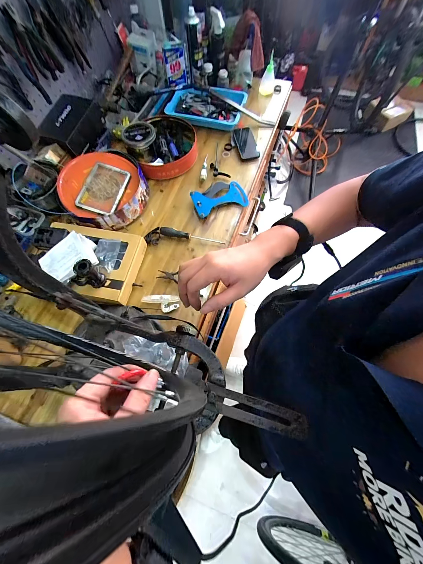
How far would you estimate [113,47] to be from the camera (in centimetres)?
89.9

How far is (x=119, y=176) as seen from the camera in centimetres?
77.7

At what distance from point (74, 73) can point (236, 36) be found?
0.720 m

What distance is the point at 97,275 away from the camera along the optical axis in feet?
2.067

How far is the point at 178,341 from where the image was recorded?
0.292 meters

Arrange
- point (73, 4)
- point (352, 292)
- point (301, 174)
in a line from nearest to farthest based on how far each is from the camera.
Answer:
point (352, 292) < point (73, 4) < point (301, 174)

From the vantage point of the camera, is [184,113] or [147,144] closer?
[147,144]

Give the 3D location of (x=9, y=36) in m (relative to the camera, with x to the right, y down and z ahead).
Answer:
(-0.552, -0.673, 0.612)

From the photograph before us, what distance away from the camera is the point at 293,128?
1.861 m

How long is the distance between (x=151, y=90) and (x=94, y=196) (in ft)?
2.125

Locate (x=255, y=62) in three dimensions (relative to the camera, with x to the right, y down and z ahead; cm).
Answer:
(22.6, -111.9, 113.9)

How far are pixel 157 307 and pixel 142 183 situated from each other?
1.467 feet

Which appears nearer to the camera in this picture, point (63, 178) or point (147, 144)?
point (63, 178)

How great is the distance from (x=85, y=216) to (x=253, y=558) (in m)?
1.669

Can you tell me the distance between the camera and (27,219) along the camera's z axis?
790 millimetres

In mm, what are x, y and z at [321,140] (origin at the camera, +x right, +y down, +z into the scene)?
(940, -1210, 1911)

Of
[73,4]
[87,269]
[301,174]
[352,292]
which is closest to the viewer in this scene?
[352,292]

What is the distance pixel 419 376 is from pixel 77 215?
2.808ft

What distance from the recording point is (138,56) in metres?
0.942

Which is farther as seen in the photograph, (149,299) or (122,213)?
(122,213)

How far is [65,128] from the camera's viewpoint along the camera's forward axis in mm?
785

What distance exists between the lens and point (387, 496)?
16.3cm

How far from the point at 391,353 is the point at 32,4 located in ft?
3.808
